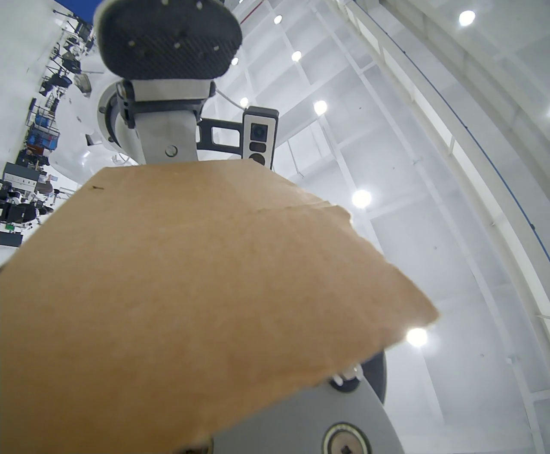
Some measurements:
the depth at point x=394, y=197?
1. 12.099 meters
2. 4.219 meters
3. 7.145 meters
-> 2.
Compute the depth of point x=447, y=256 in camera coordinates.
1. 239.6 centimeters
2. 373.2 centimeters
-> 2.
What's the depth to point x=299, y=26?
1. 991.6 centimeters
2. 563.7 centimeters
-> 2.
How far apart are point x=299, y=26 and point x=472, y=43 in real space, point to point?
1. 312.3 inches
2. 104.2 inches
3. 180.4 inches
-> 3.
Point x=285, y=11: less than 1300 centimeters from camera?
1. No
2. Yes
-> 2.
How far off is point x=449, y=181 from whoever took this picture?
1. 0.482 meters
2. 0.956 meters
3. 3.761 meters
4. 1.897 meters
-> 3.
